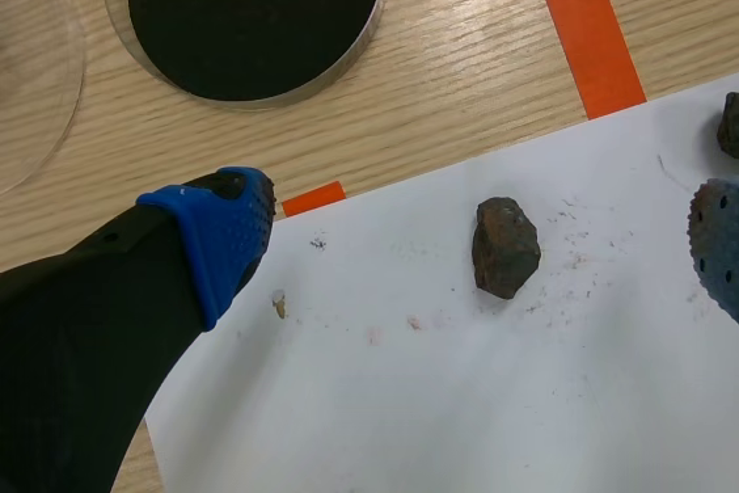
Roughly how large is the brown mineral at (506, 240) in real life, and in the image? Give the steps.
True size: about 3.0 cm
Edge pixels: (506, 197), (506, 299)
Size in the image = 299 - 197 = 102 px
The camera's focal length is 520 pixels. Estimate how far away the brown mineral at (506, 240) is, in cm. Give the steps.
Distance from the camera = focal length * true size / size in the image = 520 * 3.0 / 102 = 15.3 cm
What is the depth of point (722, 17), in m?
0.166
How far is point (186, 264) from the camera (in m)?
0.086
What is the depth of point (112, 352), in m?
0.070
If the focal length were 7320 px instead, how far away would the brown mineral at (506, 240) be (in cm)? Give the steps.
Distance from the camera = focal length * true size / size in the image = 7320 * 3.0 / 102 = 215.3 cm
